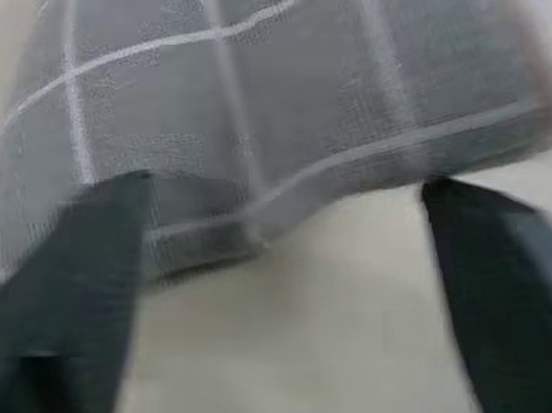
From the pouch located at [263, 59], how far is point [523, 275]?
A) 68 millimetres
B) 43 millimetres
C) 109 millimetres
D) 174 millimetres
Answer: A) 68 millimetres
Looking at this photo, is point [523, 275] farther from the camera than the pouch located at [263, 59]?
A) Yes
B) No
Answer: B) No
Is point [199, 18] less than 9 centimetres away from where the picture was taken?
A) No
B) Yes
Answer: A) No
